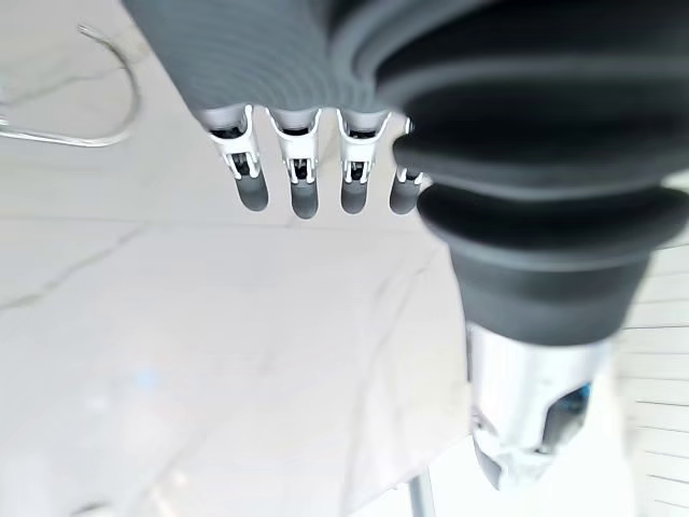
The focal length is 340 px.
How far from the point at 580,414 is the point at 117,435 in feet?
2.549

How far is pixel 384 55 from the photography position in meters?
0.056

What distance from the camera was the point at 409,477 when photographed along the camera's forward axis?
39.05 inches

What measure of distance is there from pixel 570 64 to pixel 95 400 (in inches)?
31.37

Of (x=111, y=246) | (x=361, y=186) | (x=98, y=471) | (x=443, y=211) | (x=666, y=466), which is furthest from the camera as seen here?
(x=666, y=466)

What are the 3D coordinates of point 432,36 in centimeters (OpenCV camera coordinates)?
(1.2, -3.5, 4.9)

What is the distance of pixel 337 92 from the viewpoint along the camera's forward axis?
0.071m

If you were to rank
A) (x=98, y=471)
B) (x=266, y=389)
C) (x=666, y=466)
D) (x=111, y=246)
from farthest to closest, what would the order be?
(x=666, y=466), (x=266, y=389), (x=111, y=246), (x=98, y=471)

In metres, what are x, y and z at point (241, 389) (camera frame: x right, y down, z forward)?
(-0.255, 0.261, 0.766)

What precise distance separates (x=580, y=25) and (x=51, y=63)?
3.250 ft

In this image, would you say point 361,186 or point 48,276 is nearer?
point 361,186

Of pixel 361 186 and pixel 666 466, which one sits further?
pixel 666 466

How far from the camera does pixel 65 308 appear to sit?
0.609 meters

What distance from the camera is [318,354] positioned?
898 millimetres

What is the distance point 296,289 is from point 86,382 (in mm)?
473

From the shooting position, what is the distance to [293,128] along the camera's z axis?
128 mm

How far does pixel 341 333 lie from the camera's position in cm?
95.8

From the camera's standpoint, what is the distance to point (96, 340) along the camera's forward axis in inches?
24.69

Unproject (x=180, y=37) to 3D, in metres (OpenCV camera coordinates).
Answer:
(-0.035, -0.048, 0.067)

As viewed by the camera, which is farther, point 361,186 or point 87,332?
point 87,332

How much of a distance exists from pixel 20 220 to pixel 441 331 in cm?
115.6

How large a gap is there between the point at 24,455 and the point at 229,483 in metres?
0.362

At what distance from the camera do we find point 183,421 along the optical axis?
686 mm
